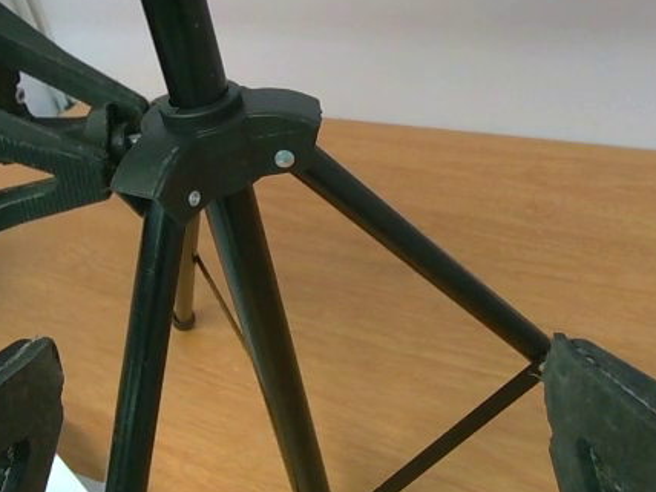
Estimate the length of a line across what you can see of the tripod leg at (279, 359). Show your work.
Real span ≈ 1.7 cm
Edge pixels: (255, 366), (295, 356)
Apparent span = √((295 - 255)² + (366 - 356)²) = 41 px
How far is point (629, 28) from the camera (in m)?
0.538
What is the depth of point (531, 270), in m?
0.473
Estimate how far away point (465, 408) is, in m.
0.382
